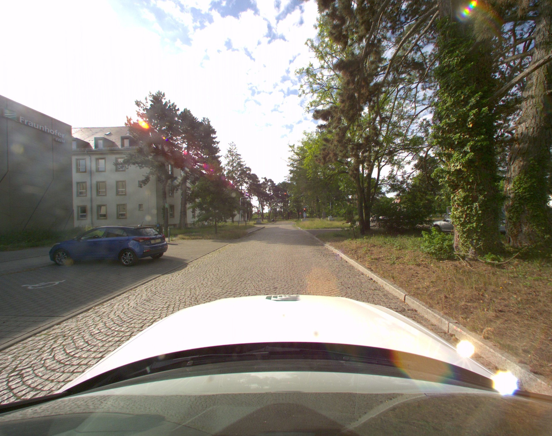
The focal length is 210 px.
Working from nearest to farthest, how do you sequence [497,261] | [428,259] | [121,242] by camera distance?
[497,261], [428,259], [121,242]

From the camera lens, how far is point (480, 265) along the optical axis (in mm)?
4313

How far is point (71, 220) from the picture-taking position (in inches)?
717

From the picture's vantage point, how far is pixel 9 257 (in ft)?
30.2

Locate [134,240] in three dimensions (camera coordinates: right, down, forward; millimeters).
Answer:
(-5284, 845, 7534)

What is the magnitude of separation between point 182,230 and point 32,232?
11.4 meters

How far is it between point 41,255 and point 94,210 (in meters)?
26.3

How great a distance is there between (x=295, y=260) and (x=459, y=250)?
455cm

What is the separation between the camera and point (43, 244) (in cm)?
1273

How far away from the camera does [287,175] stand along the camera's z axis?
17.0 meters

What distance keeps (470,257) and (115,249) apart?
35.4 feet

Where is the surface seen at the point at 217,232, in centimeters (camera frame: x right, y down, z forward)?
(-614, 152, 2018)

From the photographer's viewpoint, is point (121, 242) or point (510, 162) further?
point (121, 242)

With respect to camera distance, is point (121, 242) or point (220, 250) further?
point (220, 250)

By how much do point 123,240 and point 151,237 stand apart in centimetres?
89

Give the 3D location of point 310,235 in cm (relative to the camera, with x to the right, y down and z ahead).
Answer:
(266, 163, 1802)

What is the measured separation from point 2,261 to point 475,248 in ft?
53.2

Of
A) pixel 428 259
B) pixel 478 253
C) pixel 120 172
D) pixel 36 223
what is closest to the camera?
pixel 478 253

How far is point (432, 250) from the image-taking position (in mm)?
5470

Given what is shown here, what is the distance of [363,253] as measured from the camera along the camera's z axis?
725 centimetres

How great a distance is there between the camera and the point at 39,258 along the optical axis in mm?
9223

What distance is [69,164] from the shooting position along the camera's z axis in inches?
715
